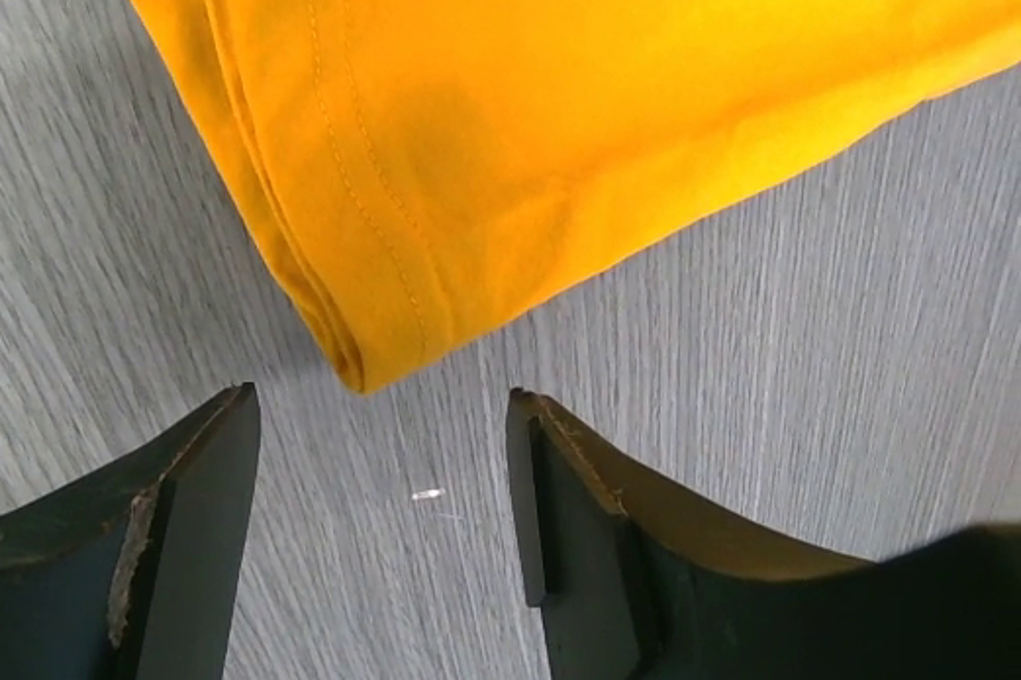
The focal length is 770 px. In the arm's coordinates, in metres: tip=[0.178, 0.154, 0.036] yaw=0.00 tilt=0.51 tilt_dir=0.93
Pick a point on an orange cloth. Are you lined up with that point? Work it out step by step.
Orange cloth: at (471, 73)
Spot straight below the gripper: (364, 375)
Error right in the image ~ 0.024 m
Error up in the image ~ 0.060 m
Image right, in the arm's axes = (cos(yaw), sin(yaw)) = (cos(0.00), sin(0.00)) = (1.000, 0.000)
Image up, in the arm's axes = (-sin(yaw), cos(yaw)) = (0.000, 1.000)
Move = error right * image right + error up * image up = 0.024 * (1.000, 0.000) + 0.060 * (0.000, 1.000) = (0.024, 0.060) m
Goal = tip + move = (0.178, 0.154) + (0.024, 0.060) = (0.202, 0.214) m
Length of the move = sqrt(0.024**2 + 0.060**2) = 0.065 m
Lined up (within 0.02 m)? 0.065 >= 0.02, so no
